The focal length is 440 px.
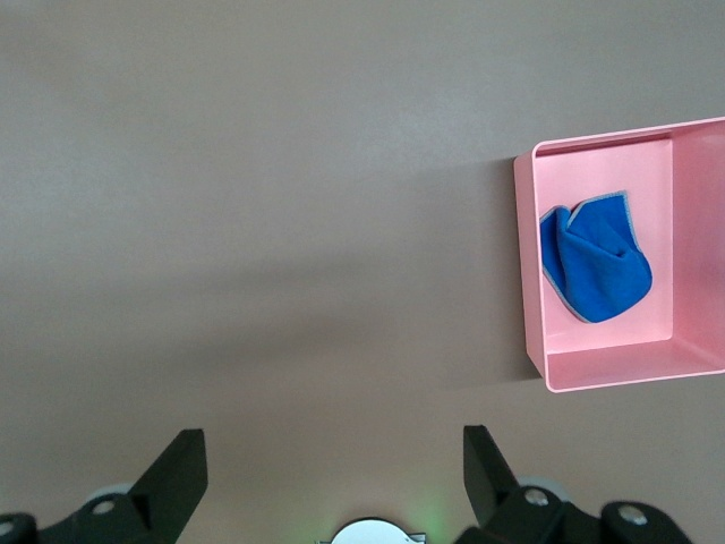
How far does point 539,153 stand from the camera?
60.9 centimetres

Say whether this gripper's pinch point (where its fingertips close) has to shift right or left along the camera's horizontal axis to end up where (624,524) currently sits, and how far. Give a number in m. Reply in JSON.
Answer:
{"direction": "right", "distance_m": 0.066}

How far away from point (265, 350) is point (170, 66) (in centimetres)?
42.6

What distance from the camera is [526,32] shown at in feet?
1.91

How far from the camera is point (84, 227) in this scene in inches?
25.28

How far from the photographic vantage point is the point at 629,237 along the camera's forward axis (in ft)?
2.05

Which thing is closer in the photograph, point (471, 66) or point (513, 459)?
point (471, 66)

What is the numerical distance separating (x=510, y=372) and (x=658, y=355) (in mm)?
207

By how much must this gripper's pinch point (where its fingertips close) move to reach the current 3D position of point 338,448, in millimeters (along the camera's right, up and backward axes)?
(-33, -220, -537)

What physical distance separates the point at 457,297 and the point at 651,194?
12.33 inches

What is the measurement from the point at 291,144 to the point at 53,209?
36.6 cm

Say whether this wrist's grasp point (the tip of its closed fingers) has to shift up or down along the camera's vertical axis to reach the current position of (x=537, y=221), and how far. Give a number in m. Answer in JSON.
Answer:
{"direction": "up", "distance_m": 0.125}

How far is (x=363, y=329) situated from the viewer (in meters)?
0.66

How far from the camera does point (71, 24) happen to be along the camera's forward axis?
0.59 meters

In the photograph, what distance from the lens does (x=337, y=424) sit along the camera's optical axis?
27.31 inches

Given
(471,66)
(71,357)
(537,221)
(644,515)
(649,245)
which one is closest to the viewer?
(644,515)

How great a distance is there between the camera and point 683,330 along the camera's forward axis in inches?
25.14

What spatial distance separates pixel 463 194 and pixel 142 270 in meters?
0.49

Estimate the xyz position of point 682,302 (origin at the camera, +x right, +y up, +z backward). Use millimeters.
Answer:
(464, -41, -634)

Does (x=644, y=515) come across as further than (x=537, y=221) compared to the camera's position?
No

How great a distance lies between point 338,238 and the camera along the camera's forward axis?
639 mm

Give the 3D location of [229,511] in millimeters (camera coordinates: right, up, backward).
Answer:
(-227, -397, -726)

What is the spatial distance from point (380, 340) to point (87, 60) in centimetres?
57.0

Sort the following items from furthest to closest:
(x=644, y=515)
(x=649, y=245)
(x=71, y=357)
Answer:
(x=71, y=357)
(x=649, y=245)
(x=644, y=515)

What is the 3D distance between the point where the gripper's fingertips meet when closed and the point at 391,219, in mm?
491

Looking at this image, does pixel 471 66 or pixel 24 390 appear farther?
pixel 24 390

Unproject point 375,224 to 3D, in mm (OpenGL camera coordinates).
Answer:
(15, 71, -635)
